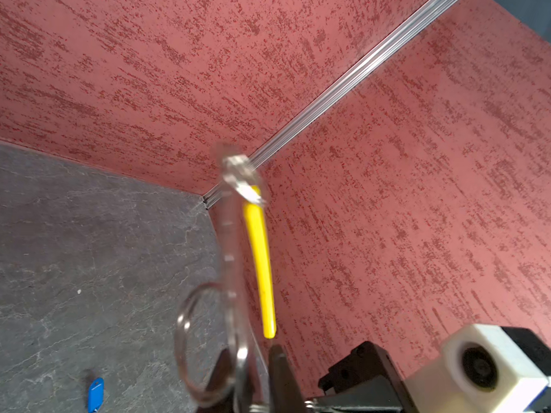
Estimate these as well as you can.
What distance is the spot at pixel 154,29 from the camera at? 45.6 cm
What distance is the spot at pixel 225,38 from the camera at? 53.3 cm
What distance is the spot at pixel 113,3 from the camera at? 39.8 cm
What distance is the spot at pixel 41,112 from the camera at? 47.6 cm
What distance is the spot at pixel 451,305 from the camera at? 66.3 cm
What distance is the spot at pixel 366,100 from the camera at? 81.1 cm
